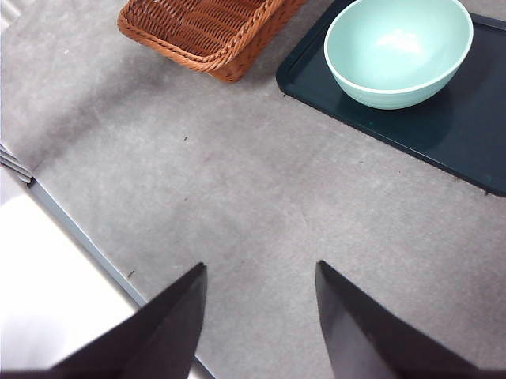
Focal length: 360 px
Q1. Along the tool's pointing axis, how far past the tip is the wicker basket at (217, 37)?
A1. 38.2 centimetres

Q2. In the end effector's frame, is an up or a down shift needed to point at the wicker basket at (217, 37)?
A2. up

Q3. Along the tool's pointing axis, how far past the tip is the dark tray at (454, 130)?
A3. 20.9 centimetres

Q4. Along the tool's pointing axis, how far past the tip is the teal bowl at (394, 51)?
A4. 28.3 centimetres

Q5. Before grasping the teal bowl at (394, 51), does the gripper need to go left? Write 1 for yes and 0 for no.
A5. 0

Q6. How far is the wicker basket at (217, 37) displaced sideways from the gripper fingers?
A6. left: 5.3 centimetres

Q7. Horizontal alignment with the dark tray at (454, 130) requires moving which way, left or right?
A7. right

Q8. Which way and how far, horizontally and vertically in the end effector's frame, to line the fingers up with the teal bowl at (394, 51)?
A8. right: 13.6 centimetres, up: 7.0 centimetres

